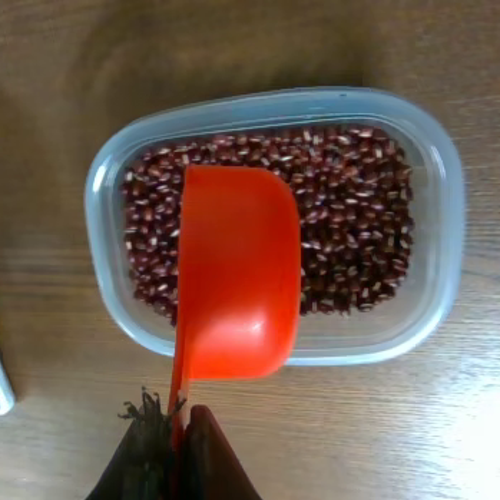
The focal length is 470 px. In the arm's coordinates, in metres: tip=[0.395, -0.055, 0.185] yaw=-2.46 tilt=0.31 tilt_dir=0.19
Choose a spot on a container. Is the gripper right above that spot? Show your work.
Container: pixel (368, 337)
Going straight down, the gripper lands at: (273, 226)
Error right in the image ≈ 0.051 m
Error up in the image ≈ -0.034 m
Image right, in the arm's axes = (cos(yaw), sin(yaw)) = (cos(-2.46), sin(-2.46)) = (-0.777, -0.630)
Image up, in the arm's axes = (-sin(yaw), cos(yaw)) = (0.630, -0.777)
Move = error right * image right + error up * image up = 0.051 * (-0.777, -0.630) + (-0.034) * (0.630, -0.777) = (-0.061, -0.006) m
Target = tip + move = (0.395, -0.055) + (-0.061, -0.006) = (0.334, -0.061) m
Length of the move = sqrt((-0.061)^2 + (-0.006)^2) = 0.061 m
Lined up (within 0.02 m)? 0.061 >= 0.02, so no
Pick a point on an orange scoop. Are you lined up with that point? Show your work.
Orange scoop: pixel (238, 281)
Going straight down, the gripper lands at: (273, 226)
Error right in the image ≈ 0.008 m (measured in the arm's xy plane; from this camera angle, the point appears left of the landing spot)
Error up in the image ≈ 0.028 m (measured in the arm's xy plane; from this camera angle, the point appears below the landing spot)
Image right, in the arm's axes = (cos(yaw), sin(yaw)) = (cos(-2.46), sin(-2.46)) = (-0.777, -0.630)
Image up, in the arm's axes = (-sin(yaw), cos(yaw)) = (0.630, -0.777)
Move = error right * image right + error up * image up = 0.008 * (-0.777, -0.630) + 0.028 * (0.630, -0.777) = (0.011, -0.027) m
Target = tip + move = (0.395, -0.055) + (0.011, -0.027) = (0.406, -0.082) m
Length of the move = sqrt(0.011^2 + (-0.027)^2) = 0.029 m
Lined up (within 0.02 m)? 0.029 >= 0.02, so no
